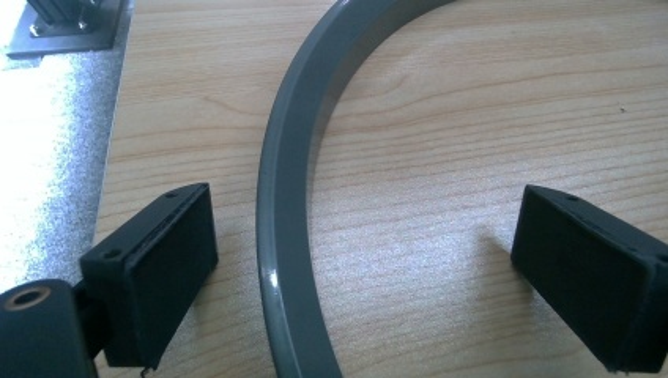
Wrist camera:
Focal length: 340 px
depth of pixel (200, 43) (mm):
140
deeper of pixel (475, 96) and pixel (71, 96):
pixel (71, 96)
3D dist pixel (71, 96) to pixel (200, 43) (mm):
1053
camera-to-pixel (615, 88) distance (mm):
130
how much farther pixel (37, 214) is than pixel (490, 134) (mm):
656
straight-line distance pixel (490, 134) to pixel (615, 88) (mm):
57
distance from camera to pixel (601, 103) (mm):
127
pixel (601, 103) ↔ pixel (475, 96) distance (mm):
47
